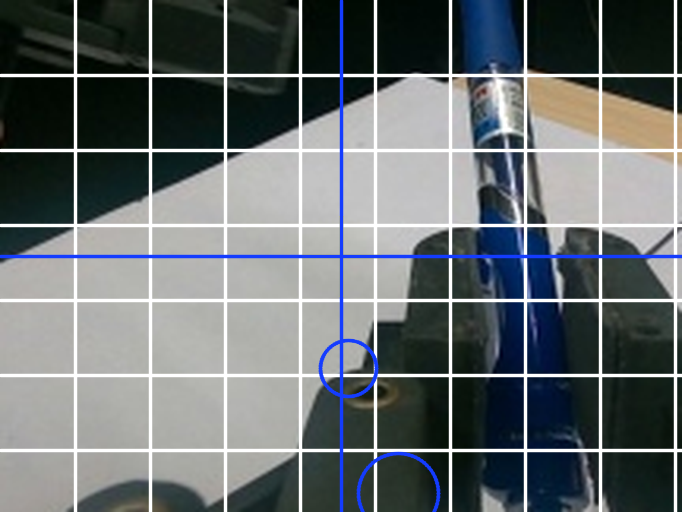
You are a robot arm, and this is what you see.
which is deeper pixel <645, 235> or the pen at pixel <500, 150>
pixel <645, 235>
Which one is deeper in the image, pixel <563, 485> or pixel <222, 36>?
pixel <222, 36>
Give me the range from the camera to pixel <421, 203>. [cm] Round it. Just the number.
41
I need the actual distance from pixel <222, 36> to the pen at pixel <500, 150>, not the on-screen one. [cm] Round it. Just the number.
10
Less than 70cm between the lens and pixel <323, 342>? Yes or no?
yes
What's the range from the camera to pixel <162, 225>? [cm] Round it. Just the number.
44
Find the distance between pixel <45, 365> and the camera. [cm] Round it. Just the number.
35
